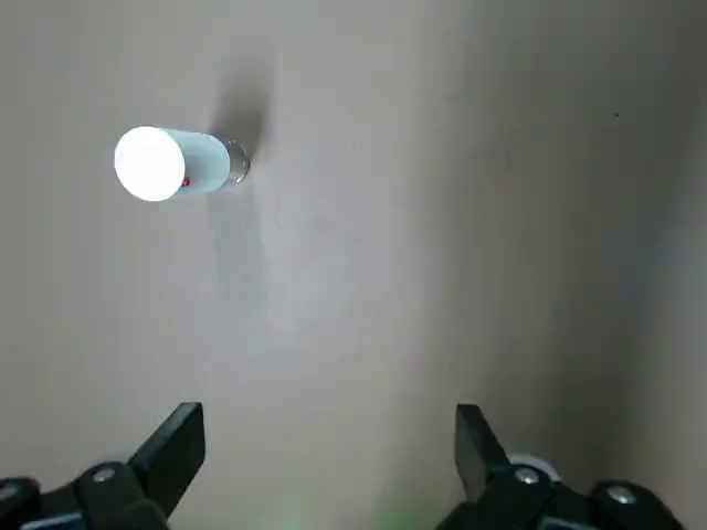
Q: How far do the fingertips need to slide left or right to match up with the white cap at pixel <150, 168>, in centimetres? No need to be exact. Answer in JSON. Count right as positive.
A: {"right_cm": -16}
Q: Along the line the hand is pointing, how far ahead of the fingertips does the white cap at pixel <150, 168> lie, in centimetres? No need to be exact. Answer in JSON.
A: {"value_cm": 20}
